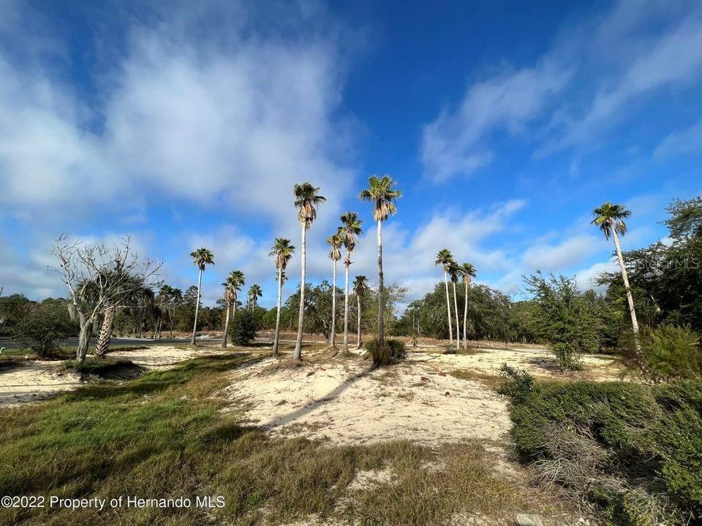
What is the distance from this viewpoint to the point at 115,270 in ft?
74.4

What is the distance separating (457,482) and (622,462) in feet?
8.25

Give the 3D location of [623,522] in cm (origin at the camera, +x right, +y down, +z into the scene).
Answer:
(325, 310, 381)

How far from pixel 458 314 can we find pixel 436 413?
46.8 m

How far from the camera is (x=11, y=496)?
16.3 ft

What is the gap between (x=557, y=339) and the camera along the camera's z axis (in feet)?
66.3

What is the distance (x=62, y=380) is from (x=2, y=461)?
13833 mm

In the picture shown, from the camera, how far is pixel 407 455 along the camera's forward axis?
683 cm

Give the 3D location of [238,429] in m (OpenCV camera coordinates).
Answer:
(-3.17, 4.70, 9.02)

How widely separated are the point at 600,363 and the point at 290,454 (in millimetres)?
28071

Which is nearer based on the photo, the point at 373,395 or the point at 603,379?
the point at 373,395

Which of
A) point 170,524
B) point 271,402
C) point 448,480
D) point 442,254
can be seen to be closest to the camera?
point 170,524

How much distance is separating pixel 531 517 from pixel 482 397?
9.67 m

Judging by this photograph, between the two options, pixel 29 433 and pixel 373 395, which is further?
pixel 373 395

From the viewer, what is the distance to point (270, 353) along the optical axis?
104 ft

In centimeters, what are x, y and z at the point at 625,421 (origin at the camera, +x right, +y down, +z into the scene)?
(407, 236, 473)

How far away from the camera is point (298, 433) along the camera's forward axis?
8.95 meters

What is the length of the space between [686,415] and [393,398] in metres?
10.2

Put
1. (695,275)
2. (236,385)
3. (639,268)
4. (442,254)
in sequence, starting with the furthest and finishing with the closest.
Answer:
(442,254) → (639,268) → (695,275) → (236,385)

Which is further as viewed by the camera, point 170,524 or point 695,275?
point 695,275

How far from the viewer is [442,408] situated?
37.9 ft

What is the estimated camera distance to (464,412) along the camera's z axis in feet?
36.0

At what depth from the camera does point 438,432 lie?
29.0 feet
